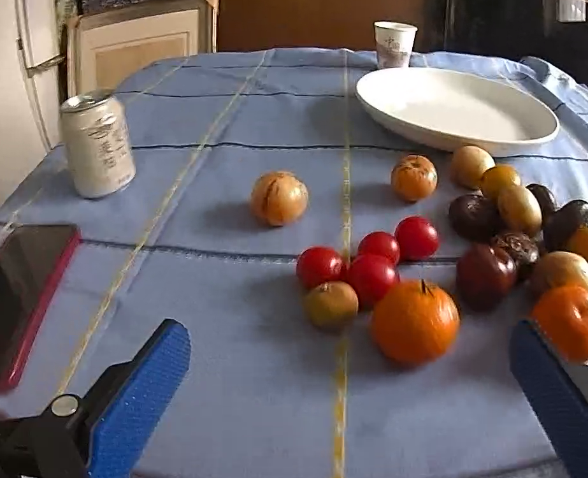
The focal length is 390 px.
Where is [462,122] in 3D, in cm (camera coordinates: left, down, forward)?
(-21.3, -14.9, 45.3)

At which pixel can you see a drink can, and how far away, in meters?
(98, 146), 0.316 meters

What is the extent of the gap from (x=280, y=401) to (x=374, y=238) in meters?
0.123

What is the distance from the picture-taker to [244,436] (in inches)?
6.68

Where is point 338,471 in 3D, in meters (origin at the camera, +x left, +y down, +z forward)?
(-0.016, 0.103, 0.150)

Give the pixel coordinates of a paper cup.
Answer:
(394, 44)

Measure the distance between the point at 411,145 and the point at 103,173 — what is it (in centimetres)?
31.6

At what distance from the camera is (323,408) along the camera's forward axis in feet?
0.593

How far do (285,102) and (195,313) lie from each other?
0.358 m

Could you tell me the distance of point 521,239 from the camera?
0.804 ft

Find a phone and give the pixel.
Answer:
[12, 305]

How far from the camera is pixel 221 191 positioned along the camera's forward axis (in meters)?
0.347

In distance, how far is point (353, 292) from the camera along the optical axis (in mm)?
220

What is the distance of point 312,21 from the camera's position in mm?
1312

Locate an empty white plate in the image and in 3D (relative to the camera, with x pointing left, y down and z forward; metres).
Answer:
[533,127], at (-0.303, -0.142, 0.419)

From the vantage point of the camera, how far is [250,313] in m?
0.238

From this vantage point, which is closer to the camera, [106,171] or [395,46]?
[106,171]

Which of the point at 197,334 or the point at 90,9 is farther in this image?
the point at 90,9

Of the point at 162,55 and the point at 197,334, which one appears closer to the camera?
the point at 197,334

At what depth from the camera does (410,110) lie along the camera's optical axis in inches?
18.71

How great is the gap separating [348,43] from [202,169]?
1.219 metres
